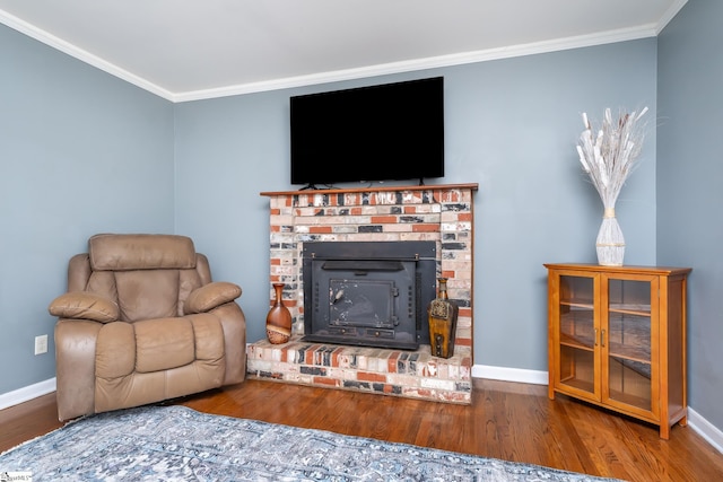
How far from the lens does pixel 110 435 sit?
1.93 m

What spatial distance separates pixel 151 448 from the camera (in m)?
1.80

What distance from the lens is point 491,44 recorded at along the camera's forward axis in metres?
2.71

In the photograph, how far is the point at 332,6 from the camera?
2.26 m

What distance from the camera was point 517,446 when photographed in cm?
183

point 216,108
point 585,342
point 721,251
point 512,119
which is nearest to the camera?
point 721,251

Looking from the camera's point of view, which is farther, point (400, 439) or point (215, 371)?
point (215, 371)

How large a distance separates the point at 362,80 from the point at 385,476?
111 inches

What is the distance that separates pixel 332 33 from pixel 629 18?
1.94 metres

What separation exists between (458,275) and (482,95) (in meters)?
1.40

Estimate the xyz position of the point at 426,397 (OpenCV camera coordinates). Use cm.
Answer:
(42, 102, 240)

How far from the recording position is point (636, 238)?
2.51m

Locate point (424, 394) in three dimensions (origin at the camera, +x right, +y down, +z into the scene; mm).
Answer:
(407, 998, 2402)

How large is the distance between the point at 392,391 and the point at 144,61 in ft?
10.4

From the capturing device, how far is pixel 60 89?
8.69 feet

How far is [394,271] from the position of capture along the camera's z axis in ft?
9.21

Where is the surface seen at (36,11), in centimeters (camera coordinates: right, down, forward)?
(-201, -142, 229)

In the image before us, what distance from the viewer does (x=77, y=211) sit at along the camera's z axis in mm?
2758

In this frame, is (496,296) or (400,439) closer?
(400,439)

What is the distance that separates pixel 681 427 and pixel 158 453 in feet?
8.96

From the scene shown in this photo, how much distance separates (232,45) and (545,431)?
3215 mm

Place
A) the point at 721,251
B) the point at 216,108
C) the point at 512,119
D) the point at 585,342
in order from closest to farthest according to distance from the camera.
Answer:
the point at 721,251 → the point at 585,342 → the point at 512,119 → the point at 216,108
